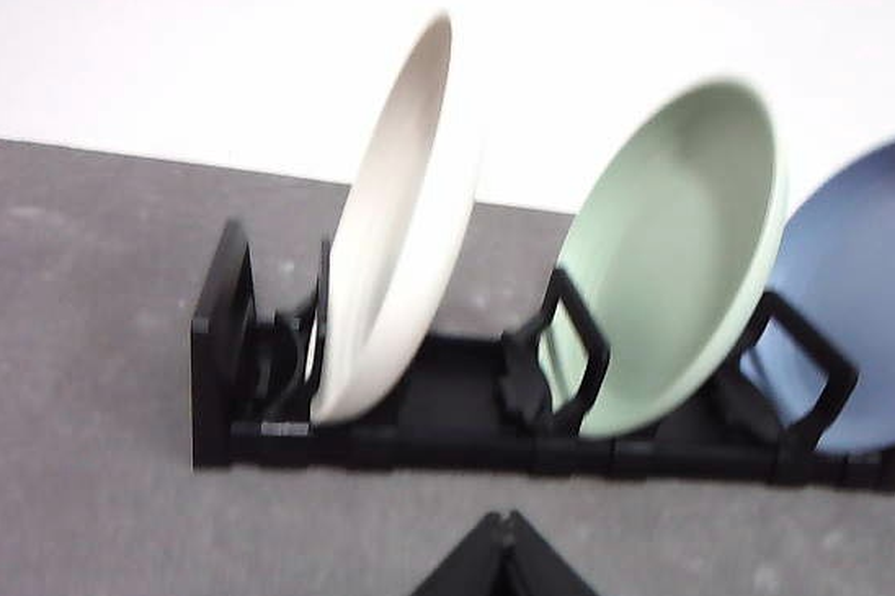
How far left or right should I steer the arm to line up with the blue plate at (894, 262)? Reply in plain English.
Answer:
The left/right displacement of the blue plate at (894, 262) relative to the tool tip is 24.2cm right.
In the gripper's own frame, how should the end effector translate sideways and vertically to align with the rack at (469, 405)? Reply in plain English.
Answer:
Aligning the claw with the rack at (469, 405) in the gripper frame takes 2.1cm left and 9.4cm down.
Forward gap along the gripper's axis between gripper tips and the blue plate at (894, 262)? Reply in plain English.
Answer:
For the fingertips to be even with the blue plate at (894, 262), the arm must advance 35.5cm.
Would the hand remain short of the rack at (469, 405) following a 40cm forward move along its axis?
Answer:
No
